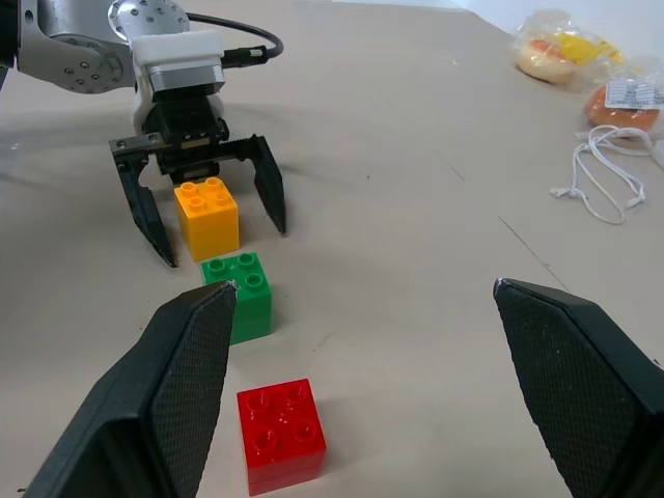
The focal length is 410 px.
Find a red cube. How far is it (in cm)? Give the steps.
Pixel: (279, 435)
Opposite edges: (243, 444), (322, 428)
Apparent span = √((322 - 243)² + (444 - 428)²) = 81 px
Actual span ≈ 3.2 cm
Distance from the camera = focal length · actual span / apparent span = 410 · 3.2 / 81 = 16.2 cm
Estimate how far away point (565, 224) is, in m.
0.350
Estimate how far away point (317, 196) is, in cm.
32.5
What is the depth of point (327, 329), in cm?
24.1
